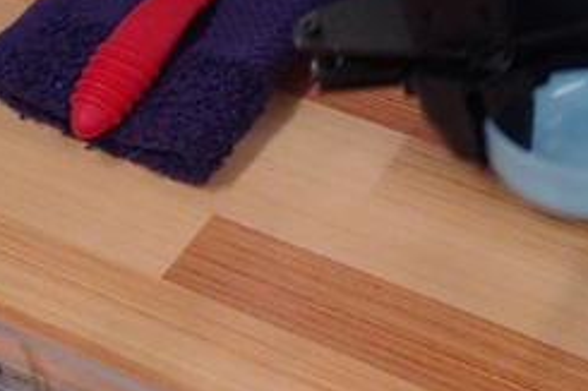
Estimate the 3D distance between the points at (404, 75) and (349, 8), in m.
0.028
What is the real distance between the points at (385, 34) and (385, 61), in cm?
1.9
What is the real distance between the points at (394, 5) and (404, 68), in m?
0.021
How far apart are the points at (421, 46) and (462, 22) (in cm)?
1.7
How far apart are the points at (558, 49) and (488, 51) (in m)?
0.021
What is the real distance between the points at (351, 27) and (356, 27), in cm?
0.1
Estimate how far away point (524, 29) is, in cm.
42.0
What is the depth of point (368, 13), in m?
0.434
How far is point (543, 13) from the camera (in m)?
0.421
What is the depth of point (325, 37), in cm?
43.3
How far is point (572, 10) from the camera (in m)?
0.420
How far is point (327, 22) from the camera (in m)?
0.435
